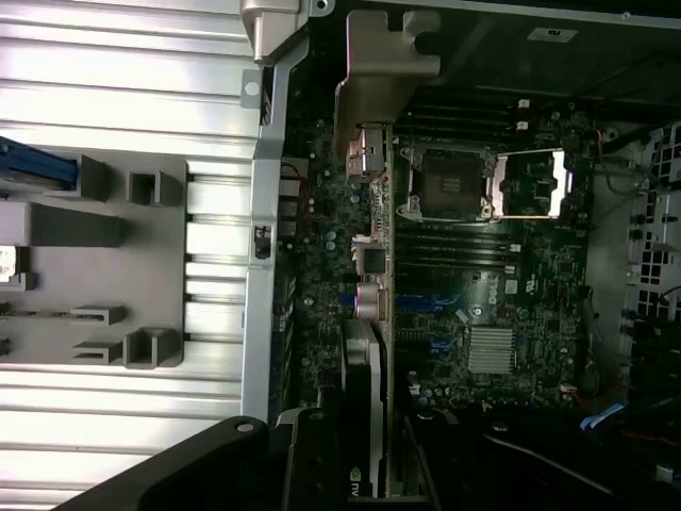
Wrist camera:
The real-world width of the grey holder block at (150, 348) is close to 55 mm.
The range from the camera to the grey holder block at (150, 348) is 394 mm.
